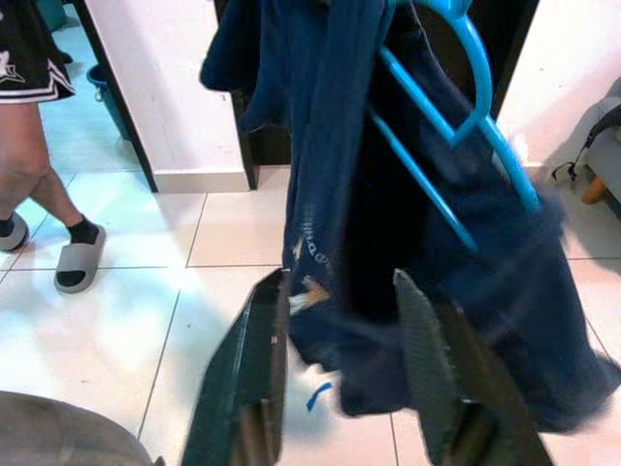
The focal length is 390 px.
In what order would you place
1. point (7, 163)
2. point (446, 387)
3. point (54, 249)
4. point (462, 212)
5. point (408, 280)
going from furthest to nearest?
point (54, 249)
point (7, 163)
point (462, 212)
point (408, 280)
point (446, 387)

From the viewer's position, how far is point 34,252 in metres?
1.192

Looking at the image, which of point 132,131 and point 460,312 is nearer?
point 460,312

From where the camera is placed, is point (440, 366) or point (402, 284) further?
point (402, 284)

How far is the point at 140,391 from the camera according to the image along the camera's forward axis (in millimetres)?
902

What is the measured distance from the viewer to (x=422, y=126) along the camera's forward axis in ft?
0.622

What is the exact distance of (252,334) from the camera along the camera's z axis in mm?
79

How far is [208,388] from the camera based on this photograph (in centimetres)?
7.2

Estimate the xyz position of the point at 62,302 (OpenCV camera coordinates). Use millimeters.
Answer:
(-687, 221, 1065)

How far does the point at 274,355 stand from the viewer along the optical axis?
7.6 centimetres

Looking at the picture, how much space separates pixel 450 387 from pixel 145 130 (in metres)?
1.283

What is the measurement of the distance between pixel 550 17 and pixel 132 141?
3.963 ft

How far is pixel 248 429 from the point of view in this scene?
6.5 centimetres

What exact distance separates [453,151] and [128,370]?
994 mm

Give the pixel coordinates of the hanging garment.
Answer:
(330, 146)

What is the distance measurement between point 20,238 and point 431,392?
4.638 ft

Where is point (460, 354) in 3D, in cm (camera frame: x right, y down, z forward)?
(2.9, 2.5, 7.4)

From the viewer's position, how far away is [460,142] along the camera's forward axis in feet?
0.573
